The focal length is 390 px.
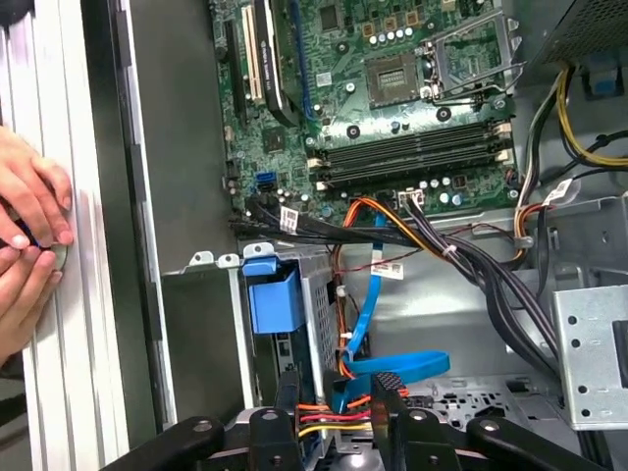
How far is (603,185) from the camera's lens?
30.0cm

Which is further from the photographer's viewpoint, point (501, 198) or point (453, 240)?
point (501, 198)

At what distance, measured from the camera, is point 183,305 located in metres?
0.269

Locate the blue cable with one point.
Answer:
(367, 309)

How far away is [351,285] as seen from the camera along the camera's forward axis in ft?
1.165

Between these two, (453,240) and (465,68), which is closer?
(453,240)

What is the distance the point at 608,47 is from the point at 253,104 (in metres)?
0.275

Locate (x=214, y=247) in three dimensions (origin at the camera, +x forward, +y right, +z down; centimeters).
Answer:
(31.8, -7.9, 0.7)

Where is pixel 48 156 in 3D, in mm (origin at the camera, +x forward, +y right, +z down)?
(446, -304, -96)

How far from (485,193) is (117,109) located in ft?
0.887

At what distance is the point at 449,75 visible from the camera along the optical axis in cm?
32.0

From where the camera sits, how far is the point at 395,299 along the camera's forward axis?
0.349m

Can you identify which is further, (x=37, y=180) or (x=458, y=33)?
(x=37, y=180)

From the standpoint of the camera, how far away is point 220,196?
1.129 ft

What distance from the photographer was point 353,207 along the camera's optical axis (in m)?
0.305

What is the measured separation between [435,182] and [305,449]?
0.217 m

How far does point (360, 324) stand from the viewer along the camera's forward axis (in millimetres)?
286

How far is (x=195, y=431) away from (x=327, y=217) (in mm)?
254
